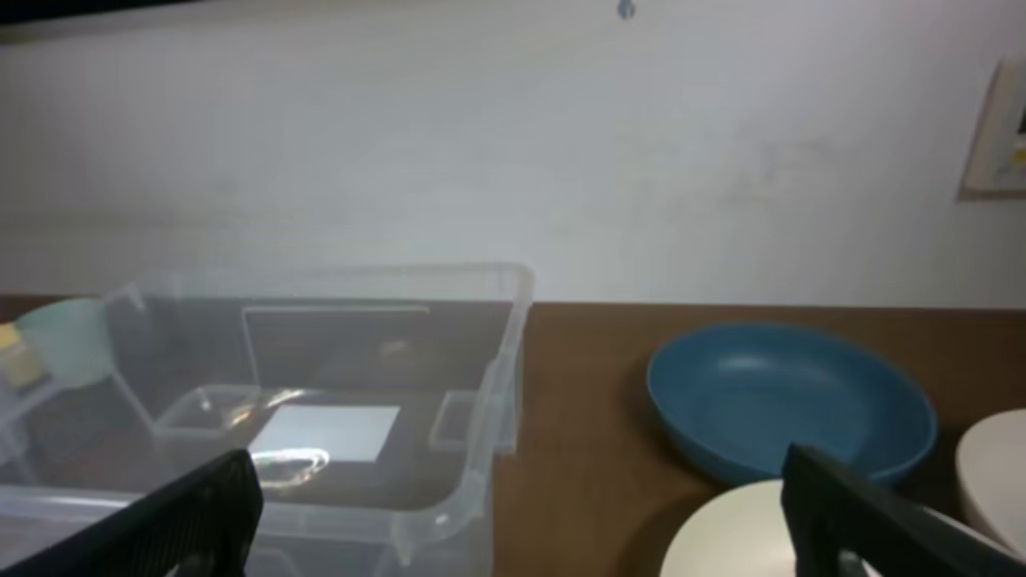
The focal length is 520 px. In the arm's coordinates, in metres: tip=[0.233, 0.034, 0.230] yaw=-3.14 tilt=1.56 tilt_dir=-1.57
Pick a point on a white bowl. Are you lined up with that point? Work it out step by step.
White bowl: pixel (991, 446)
Going straight down, the gripper lands: below the picture
Offset right in the picture ≈ 0.322 m
Offset up in the picture ≈ 0.212 m
Picture right, in the arm's axes = (cos(yaw), sin(yaw)) = (cos(-3.14), sin(-3.14)) = (-1.000, -0.002)
Picture up, in the arm's axes = (-sin(yaw), cos(yaw)) = (0.002, -1.000)
Move = offset right × picture right + offset up × picture up = 0.322 × (-1.000, -0.002) + 0.212 × (0.002, -1.000) = (-0.322, -0.213) m
Goal = tip + move = (0.233, 0.034) + (-0.322, -0.213) = (-0.089, -0.179) m
Length of the move = √((-0.322)² + (-0.213)²) = 0.386 m
Lined up (within 0.02 m)? 0.386 ≥ 0.02, so no
